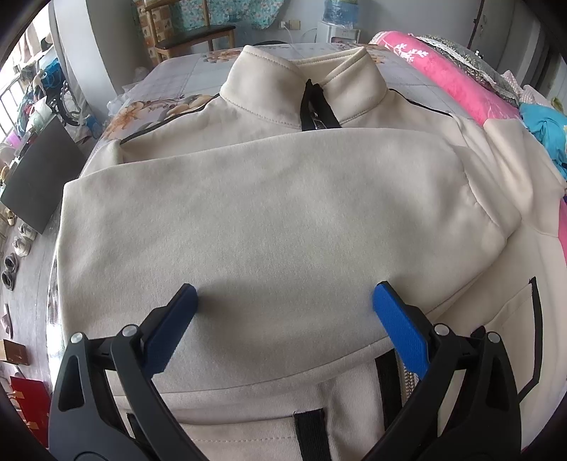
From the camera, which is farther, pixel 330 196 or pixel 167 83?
pixel 167 83

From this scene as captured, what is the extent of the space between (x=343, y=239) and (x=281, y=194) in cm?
4.8

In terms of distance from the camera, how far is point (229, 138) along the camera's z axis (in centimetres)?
17.4

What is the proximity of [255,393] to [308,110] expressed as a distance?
8.53 inches

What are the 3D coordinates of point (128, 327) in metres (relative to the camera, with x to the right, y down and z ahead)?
(-0.062, 0.040, 0.063)

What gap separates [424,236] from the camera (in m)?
0.124

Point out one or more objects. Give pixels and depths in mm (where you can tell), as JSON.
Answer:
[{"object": "cream zip-up jacket", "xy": [269, 220], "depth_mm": 129}, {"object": "pink blanket", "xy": [458, 81]}, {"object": "wooden chair", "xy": [198, 36]}, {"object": "blue cloth", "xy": [545, 127]}]

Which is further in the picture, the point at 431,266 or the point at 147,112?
the point at 147,112

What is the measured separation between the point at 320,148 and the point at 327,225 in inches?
2.29

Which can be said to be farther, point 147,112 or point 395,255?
point 147,112

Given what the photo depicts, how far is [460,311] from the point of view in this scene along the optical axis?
0.105m

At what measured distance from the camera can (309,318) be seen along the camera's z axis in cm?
10.1

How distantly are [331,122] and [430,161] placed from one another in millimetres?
97

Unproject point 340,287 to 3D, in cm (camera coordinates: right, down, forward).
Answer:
(3.0, 3.3, 11.1)

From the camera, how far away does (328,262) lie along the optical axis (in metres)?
0.119

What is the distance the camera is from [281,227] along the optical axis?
12.8 centimetres

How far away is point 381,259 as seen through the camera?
0.385ft

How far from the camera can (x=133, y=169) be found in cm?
14.2
